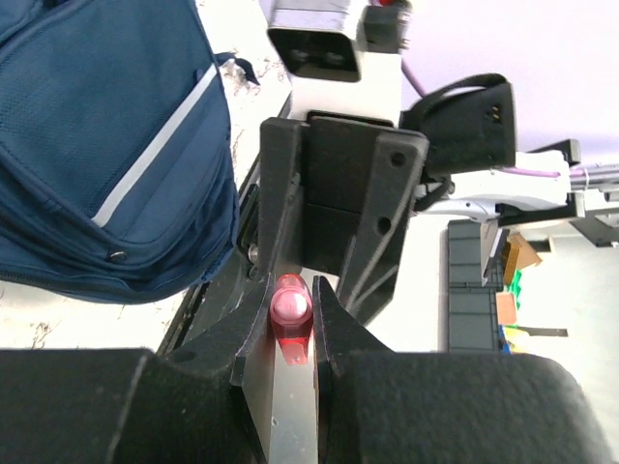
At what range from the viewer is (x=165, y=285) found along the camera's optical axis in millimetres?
316

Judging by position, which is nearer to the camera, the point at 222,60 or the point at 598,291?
the point at 222,60

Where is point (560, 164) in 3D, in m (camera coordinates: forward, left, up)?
(0.410, -0.271, 0.079)

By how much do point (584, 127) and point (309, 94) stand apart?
0.711 m

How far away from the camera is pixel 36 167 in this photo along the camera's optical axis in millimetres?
227

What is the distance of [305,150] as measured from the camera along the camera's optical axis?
0.209 metres

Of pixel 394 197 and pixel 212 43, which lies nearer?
pixel 394 197

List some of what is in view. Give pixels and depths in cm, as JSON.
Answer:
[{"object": "pink pen", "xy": [290, 311], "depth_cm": 10.8}]

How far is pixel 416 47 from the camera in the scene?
0.652m

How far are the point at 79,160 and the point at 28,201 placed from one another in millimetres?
40

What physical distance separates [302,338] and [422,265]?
2898mm

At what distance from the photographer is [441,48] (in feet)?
2.114

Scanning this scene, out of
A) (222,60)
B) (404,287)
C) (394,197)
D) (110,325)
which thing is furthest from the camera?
(404,287)

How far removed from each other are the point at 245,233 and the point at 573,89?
1.988 ft

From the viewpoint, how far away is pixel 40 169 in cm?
22.9

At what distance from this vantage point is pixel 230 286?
1.662 ft

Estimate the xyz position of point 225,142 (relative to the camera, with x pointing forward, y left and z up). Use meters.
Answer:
(0.413, 0.095, 0.103)

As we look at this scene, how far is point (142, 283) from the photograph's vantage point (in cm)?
31.4
